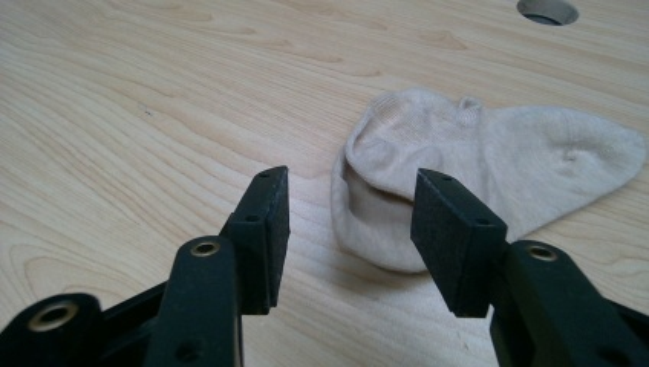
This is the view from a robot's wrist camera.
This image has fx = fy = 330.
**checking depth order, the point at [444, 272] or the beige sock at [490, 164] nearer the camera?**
the point at [444, 272]

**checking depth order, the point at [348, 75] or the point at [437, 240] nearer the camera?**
the point at [437, 240]

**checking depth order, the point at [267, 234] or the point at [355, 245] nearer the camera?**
the point at [267, 234]

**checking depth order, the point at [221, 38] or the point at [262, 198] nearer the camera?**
the point at [262, 198]

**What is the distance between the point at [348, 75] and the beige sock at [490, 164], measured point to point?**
approx. 11.8cm

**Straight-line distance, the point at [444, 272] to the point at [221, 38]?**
approx. 26.7cm

